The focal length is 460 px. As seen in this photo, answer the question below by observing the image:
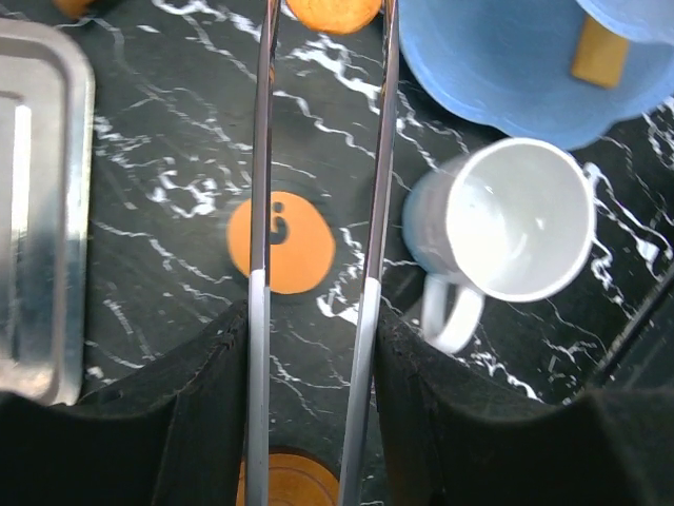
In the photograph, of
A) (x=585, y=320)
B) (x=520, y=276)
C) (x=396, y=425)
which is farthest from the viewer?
(x=585, y=320)

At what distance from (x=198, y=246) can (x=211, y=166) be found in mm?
54

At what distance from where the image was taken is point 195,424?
0.263 ft

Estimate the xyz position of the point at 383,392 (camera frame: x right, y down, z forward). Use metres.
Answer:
(0.013, 0.038, 0.123)

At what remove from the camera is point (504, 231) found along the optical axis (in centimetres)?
31.6

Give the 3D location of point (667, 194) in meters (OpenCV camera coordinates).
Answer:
(0.261, -0.046, 0.367)

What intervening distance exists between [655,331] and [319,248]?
0.926ft

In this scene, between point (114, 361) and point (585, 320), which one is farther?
point (585, 320)

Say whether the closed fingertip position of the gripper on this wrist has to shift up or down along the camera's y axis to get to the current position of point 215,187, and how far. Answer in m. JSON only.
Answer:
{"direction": "up", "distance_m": 0.063}

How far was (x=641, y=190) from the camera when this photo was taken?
1.189ft

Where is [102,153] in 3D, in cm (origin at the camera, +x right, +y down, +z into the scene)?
(-15.3, -6.5, 29.0)

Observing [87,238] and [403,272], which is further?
[403,272]

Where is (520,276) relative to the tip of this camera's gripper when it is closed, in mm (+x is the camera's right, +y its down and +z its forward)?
(118, -5, 126)

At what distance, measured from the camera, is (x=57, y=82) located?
28.1 centimetres

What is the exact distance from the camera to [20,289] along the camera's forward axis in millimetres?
283

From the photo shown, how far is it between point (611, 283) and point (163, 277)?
13.24 inches

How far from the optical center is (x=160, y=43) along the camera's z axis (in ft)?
0.963

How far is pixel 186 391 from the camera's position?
0.251ft

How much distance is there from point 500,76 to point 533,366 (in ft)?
0.713

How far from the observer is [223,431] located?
10.3 cm

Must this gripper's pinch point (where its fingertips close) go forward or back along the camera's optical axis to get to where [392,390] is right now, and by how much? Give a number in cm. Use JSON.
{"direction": "back", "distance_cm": 3.9}

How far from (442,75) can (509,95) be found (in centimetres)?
5.5

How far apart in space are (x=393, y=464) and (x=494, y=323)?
0.257 meters

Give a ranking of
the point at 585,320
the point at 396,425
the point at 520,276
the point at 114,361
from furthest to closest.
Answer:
1. the point at 585,320
2. the point at 114,361
3. the point at 520,276
4. the point at 396,425

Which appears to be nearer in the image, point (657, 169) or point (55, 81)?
point (55, 81)

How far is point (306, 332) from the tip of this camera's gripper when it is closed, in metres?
0.175

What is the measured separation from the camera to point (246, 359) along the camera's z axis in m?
0.130
